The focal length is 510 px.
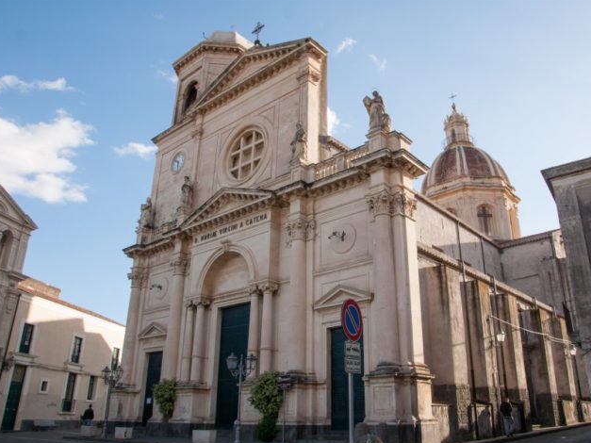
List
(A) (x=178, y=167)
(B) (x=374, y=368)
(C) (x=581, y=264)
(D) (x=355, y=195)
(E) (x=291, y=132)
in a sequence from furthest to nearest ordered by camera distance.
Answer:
(A) (x=178, y=167), (E) (x=291, y=132), (D) (x=355, y=195), (B) (x=374, y=368), (C) (x=581, y=264)

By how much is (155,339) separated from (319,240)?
35.9 feet

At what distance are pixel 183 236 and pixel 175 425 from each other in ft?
27.9

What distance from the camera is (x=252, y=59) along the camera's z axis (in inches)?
998

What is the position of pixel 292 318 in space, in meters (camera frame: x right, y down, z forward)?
(-0.09, 3.42, 18.02)

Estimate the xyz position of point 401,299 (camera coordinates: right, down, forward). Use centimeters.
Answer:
(328, 241, 1563)

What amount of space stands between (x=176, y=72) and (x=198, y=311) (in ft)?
58.2

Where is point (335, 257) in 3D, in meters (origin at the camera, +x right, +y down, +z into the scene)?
(1.44, 1.31, 18.29)

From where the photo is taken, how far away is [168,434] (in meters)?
20.8

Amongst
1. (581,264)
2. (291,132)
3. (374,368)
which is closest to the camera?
(581,264)

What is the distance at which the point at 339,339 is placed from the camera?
1743 cm

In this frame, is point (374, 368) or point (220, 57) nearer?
point (374, 368)

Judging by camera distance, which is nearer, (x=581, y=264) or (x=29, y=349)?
(x=581, y=264)

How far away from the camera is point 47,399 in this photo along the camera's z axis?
107 feet

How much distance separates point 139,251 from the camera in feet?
90.2

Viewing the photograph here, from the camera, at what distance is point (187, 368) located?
2166 cm

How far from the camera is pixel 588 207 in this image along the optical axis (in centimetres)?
1145

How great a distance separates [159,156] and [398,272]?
19237 mm

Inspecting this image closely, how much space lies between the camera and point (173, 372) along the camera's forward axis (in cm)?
2240

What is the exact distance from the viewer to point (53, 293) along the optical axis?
38.9 m

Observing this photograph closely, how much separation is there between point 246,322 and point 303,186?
624cm

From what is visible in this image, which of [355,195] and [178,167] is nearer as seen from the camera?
[355,195]

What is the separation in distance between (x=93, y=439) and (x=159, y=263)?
29.3ft
